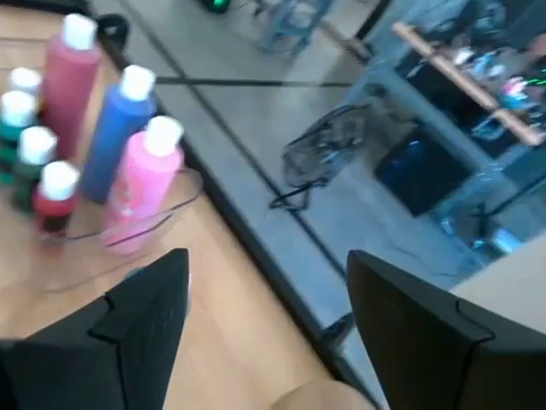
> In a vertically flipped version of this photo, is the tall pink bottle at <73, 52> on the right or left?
Left
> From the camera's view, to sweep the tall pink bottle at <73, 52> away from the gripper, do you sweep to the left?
Yes
